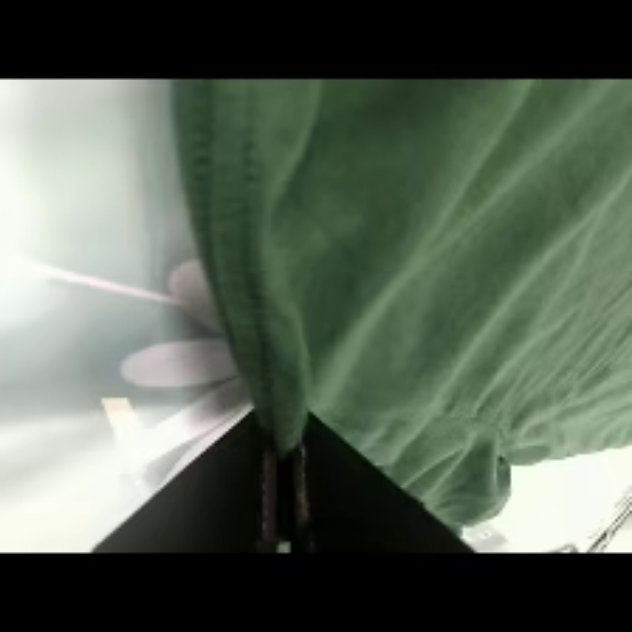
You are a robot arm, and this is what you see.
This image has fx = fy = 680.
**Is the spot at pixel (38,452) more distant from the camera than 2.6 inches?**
Yes.

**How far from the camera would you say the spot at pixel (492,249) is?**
8.0 inches from the camera.

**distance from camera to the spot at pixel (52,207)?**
Somewhere near 4.4 inches.

